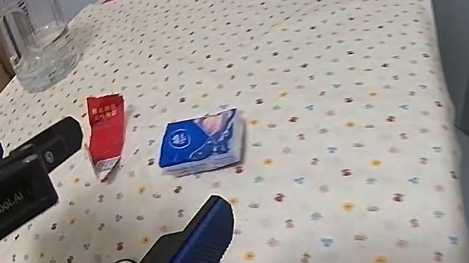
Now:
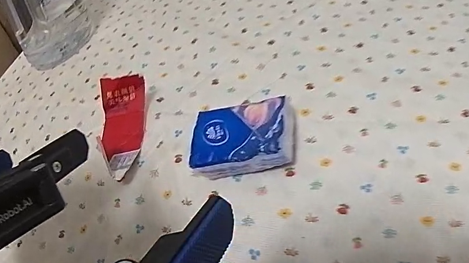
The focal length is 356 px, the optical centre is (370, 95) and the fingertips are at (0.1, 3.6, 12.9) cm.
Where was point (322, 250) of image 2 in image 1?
[261, 230]
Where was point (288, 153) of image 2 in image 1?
[236, 153]
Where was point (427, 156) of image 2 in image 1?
[352, 154]
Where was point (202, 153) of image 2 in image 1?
[168, 155]
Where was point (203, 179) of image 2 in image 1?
[170, 177]
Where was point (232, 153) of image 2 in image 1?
[192, 154]
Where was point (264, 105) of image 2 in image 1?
[219, 116]
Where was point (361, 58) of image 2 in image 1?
[304, 76]
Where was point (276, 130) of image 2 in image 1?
[226, 135]
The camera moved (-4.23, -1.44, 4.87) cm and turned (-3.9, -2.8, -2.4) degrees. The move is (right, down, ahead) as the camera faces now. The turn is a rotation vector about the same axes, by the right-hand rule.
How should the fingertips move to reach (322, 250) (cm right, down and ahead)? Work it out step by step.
In image 1: (261, 230)
Lens distortion: large, but it mostly cancels out here
Without the rotation = (261, 230) rotated by (3.9, 2.8, 2.4) degrees = (277, 197)
Disparity in y = 197 - 250 = -53 px
Pixels from centre = 197 - 95 = 102 px
Depth = (focal length * move down - pixels from centre * move ahead) / disparity = (356 * (-1.44) - 102 * 4.87) / (-53) = (-512.64 - 496.74) / (-53) = -1009.38 / (-53) = 19.0 cm
Right of the camera ~ -2.8 cm
Down from the camera ~ 9.0 cm
Offset = (right, down, depth) - fingertips = (-2.8, 9.0, 19.0) - (0.1, 3.6, 12.9) = (-2.9, 5.4, 6.1) cm
Between the fingers? no
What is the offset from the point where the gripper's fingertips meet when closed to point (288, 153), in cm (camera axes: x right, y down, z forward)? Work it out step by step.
In image 1: (236, 153)
Lens distortion: too large to triangulate
Depth by eye ~ 23.0 cm
Right of the camera ~ -5.5 cm
Down from the camera ~ 3.9 cm
Offset = (right, down, depth) - fingertips = (-5.5, 3.9, 23.0) - (0.1, 3.6, 12.9) = (-5.6, 0.3, 10.1) cm
Between the fingers? no
